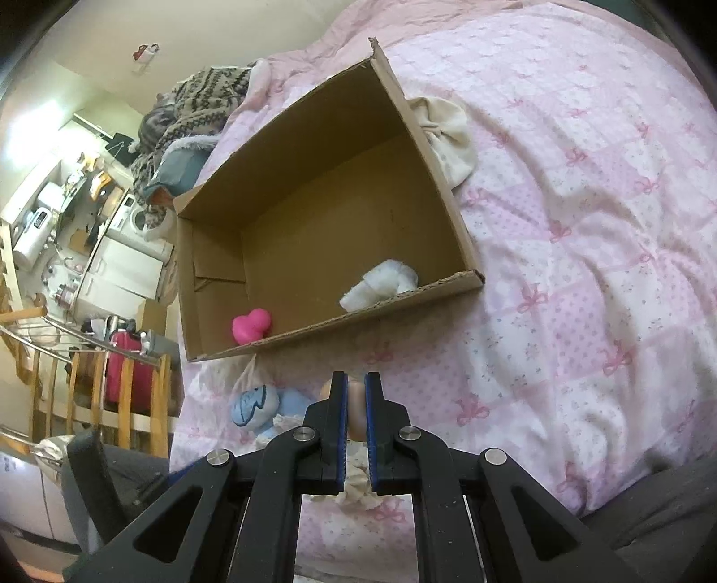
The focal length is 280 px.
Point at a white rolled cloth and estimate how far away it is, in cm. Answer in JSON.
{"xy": [381, 285], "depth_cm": 22.3}
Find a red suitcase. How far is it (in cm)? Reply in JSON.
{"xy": [142, 379], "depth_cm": 130.8}
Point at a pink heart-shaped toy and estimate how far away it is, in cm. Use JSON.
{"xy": [252, 326], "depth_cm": 30.4}
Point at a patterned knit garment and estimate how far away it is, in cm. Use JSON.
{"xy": [197, 103], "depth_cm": 60.5}
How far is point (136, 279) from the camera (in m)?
2.053
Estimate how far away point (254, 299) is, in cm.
34.1
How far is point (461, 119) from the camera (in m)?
0.242
